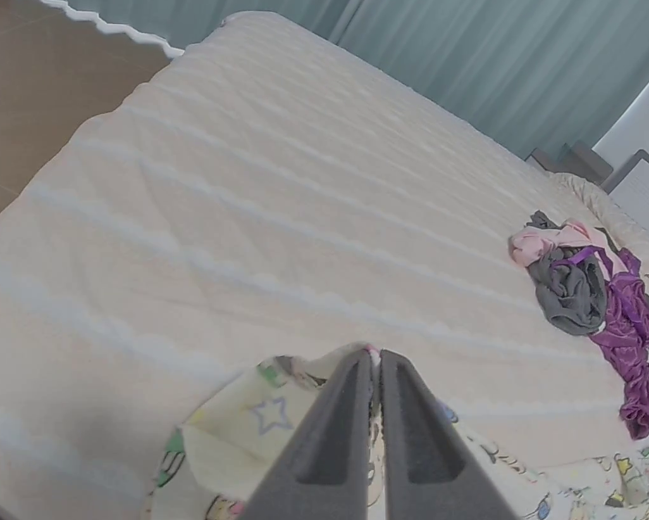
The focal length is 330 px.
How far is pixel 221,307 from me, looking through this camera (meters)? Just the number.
0.231
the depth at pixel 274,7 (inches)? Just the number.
43.9
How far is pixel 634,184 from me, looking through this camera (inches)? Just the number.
49.8
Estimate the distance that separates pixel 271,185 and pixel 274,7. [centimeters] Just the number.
124.5
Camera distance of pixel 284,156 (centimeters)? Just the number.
38.4
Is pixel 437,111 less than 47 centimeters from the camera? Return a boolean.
False
